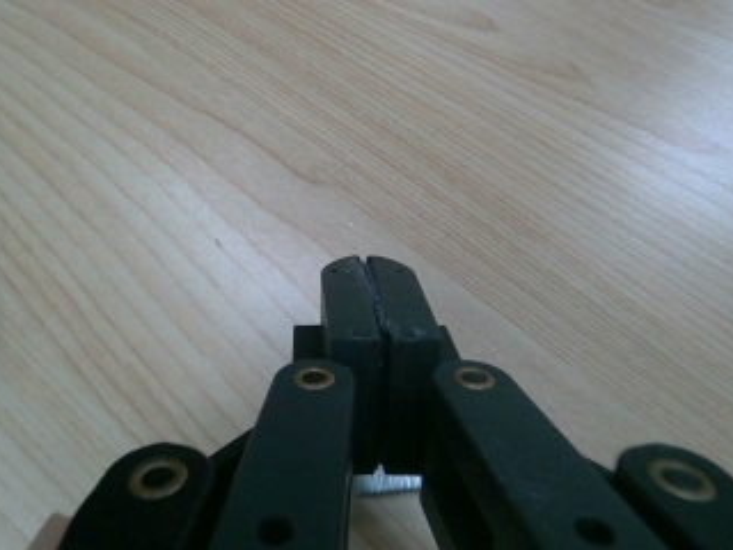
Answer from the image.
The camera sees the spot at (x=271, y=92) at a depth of 0.161 meters.
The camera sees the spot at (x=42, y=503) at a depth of 0.104 meters.
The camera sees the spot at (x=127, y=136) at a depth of 0.149 meters.
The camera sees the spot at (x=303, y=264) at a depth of 0.135 meters.
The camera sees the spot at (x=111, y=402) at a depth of 0.114 meters.
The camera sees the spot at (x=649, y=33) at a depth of 0.187 meters.
